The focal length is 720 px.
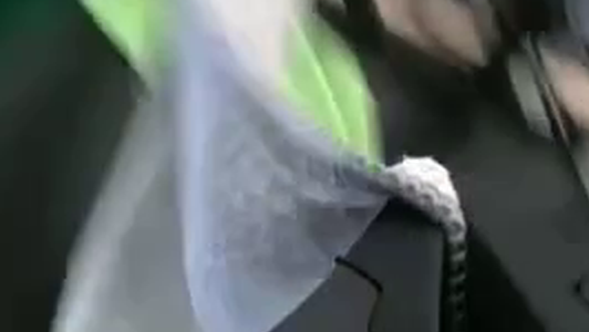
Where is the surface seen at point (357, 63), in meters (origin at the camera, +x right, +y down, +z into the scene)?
(0.056, -0.090, 0.625)

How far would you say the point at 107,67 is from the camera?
48.1 cm

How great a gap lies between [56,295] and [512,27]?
0.47m

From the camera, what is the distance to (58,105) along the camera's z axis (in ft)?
1.44

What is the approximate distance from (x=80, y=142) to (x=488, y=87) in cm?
40.1

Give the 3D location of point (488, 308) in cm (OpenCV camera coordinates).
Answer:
(2.1, 1.6, 8.0)

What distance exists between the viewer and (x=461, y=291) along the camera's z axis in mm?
90

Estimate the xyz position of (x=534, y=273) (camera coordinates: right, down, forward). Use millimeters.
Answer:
(24, 11, 71)

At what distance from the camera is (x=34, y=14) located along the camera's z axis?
0.49 meters

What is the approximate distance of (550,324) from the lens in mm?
62

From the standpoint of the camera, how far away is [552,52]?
2.140ft

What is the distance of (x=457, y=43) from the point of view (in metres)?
0.68

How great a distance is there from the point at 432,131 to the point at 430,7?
15.3 cm

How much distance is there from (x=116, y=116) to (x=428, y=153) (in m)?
0.25

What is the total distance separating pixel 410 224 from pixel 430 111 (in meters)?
0.55

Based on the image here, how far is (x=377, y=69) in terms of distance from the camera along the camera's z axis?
636 mm

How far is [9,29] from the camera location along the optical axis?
18.43 inches
